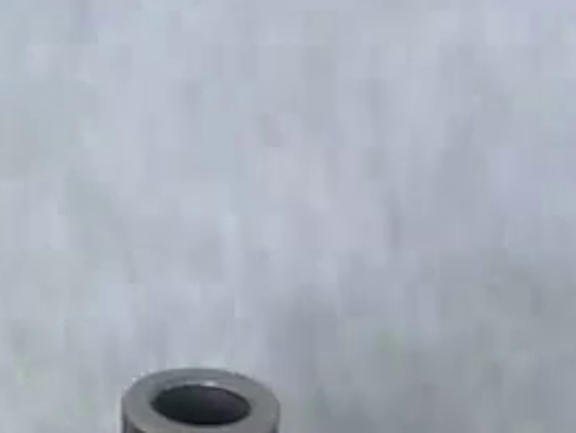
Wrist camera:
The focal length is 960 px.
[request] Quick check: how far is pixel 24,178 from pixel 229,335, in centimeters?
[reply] 8 centimeters
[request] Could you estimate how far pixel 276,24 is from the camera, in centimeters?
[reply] 33 centimeters
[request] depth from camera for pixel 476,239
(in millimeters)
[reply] 300 millimeters
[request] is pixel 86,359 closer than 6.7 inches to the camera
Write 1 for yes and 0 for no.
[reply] 0
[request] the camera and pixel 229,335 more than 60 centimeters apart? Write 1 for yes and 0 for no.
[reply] 0
